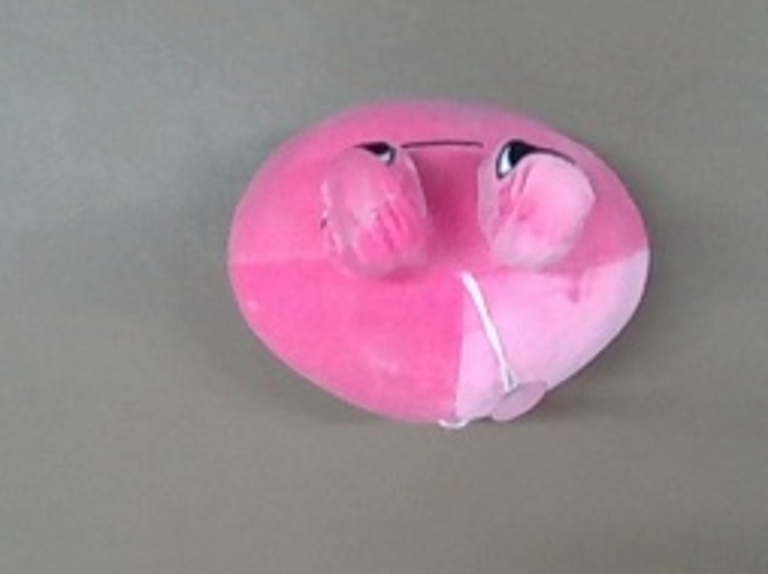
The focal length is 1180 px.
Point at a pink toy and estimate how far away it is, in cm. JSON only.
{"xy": [433, 255], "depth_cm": 47.6}
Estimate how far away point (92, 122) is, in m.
0.611
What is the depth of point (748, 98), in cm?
59.3
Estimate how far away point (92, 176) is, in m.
0.615
